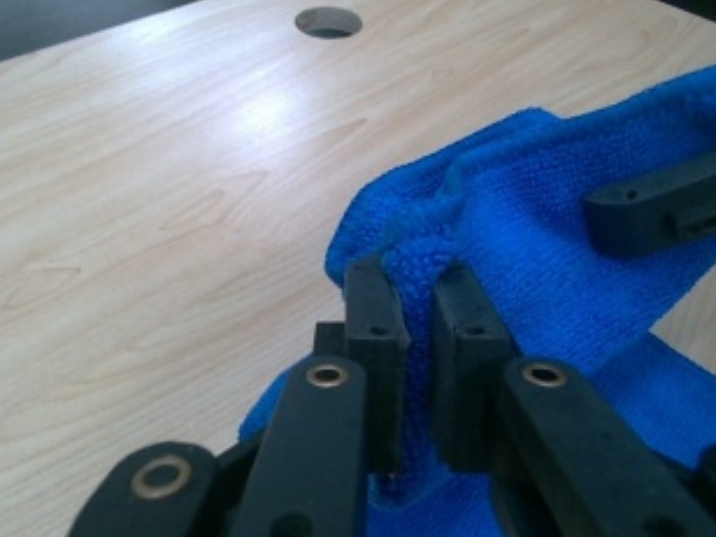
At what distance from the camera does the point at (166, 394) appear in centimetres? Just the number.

18.4

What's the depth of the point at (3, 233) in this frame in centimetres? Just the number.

22.5

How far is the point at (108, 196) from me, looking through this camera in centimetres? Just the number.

24.4

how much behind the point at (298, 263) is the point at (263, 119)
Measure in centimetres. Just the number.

6.4

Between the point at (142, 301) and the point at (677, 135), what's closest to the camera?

point at (677, 135)

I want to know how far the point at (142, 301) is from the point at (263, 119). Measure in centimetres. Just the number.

13.3

